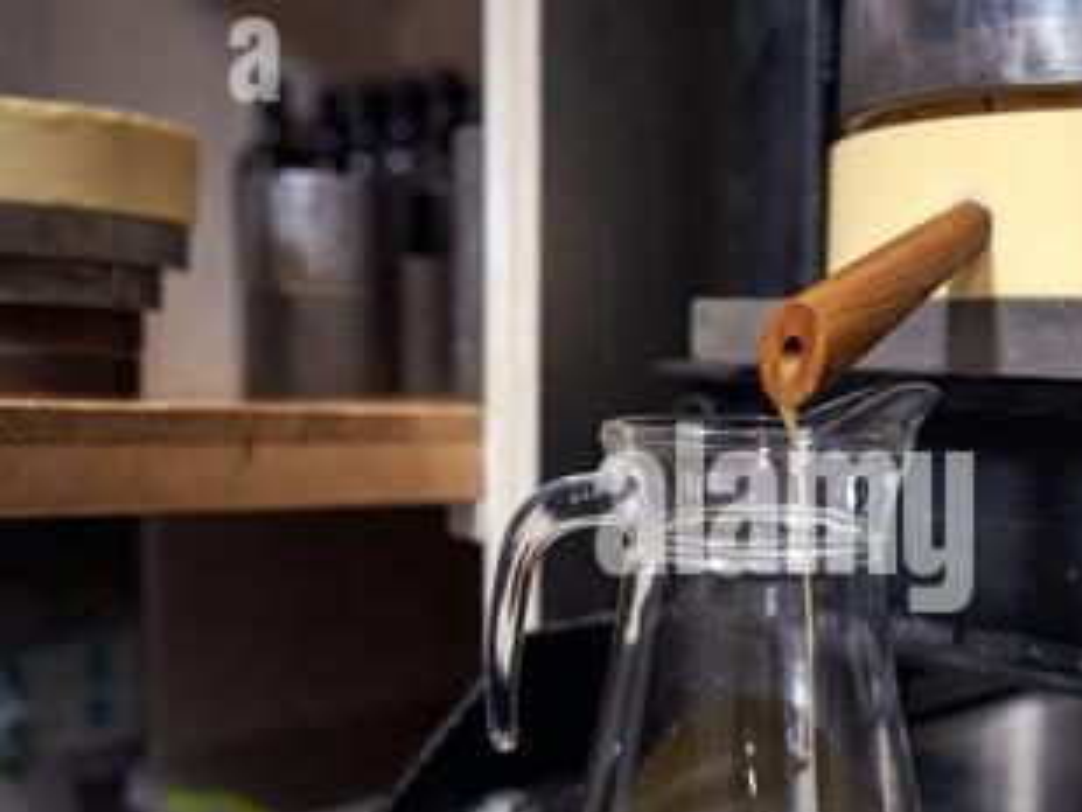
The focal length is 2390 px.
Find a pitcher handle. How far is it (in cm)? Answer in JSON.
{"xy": [519, 579], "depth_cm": 84.8}
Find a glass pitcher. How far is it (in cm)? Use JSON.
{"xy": [740, 715], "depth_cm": 86.2}
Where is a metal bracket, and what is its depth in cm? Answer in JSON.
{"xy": [495, 782], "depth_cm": 103.2}
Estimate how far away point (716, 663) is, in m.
0.861
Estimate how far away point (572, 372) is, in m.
1.098
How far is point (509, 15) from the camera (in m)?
1.049
